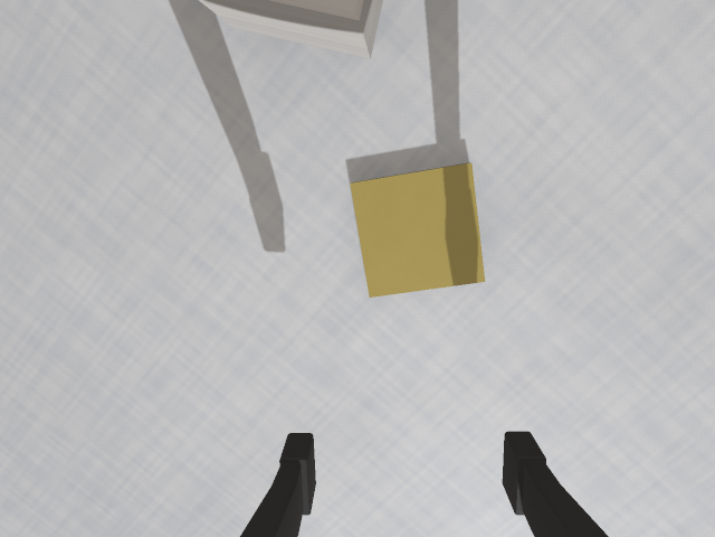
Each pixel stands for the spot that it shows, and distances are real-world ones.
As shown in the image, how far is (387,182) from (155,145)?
9.5 cm

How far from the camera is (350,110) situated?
0.578 feet

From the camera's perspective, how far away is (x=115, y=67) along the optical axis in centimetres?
18.0

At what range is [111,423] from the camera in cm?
21.9

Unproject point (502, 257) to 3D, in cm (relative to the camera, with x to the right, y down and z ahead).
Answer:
(5.8, -0.4, 18.4)

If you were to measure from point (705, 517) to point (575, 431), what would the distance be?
0.234 feet

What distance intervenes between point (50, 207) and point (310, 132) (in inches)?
4.60

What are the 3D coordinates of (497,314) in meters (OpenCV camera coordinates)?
(0.058, 0.019, 0.190)

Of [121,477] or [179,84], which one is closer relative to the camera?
[179,84]

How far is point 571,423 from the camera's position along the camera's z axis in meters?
0.20

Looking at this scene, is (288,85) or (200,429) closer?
(288,85)

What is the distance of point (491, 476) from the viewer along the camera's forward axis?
208 mm

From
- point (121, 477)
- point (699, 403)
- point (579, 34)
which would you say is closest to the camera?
point (579, 34)

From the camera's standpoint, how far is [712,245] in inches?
6.93

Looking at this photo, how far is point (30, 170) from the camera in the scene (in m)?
0.19

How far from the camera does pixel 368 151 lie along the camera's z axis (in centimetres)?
17.9

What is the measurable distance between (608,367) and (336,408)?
11.7 centimetres
